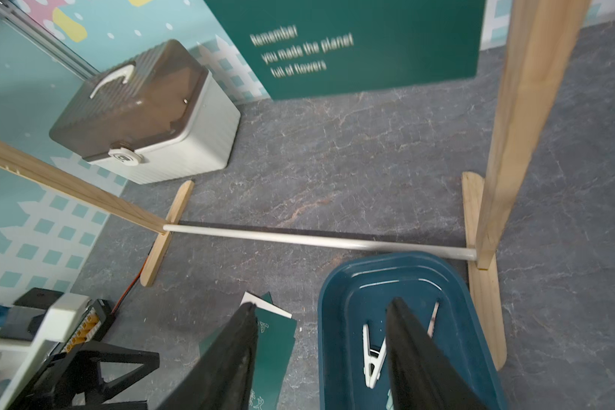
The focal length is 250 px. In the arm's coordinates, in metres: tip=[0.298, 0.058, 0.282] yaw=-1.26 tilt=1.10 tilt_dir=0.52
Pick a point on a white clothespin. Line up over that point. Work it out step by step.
White clothespin: at (375, 357)
Going straight down, the gripper lands at: (406, 352)
Offset right in the image ≈ -0.037 m
Offset up in the image ≈ -0.006 m
Image right, in the arm's axes = (cos(yaw), sin(yaw)) = (cos(-1.26), sin(-1.26)) = (0.306, -0.952)
Image up, in the arm's axes = (-sin(yaw), cos(yaw)) = (0.952, 0.306)
Move = offset right × image right + offset up × image up = -0.037 × (0.306, -0.952) + (-0.006) × (0.952, 0.306) = (-0.017, 0.033) m
Target = tip + move = (0.298, 0.058) + (-0.017, 0.033) = (0.281, 0.091) m
Length of the move = √((-0.017)² + 0.033²) = 0.037 m
Lined up before the move (within 0.02 m)? 0.037 ≥ 0.02, so no
